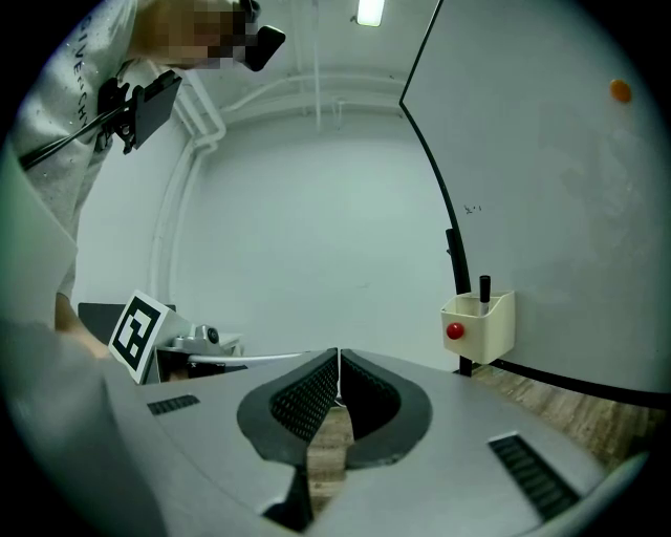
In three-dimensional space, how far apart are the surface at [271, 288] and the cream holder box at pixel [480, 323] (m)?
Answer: 1.6 m
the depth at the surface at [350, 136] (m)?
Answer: 1.8 m
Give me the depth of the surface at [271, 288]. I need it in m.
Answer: 1.5 m
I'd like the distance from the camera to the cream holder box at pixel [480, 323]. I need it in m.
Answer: 0.2 m
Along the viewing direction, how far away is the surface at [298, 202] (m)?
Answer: 1.6 m
